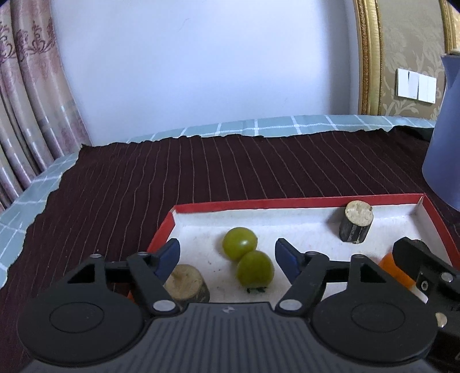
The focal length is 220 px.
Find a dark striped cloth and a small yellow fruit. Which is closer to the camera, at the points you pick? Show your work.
Dark striped cloth: at (109, 205), depth ≈ 32.4 cm
Small yellow fruit: at (254, 270), depth ≈ 17.2 cm
Comparison: 17.2 < 32.4
Answer: small yellow fruit
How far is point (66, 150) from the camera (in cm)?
85.7
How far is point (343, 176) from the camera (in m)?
0.288
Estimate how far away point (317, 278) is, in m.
0.075
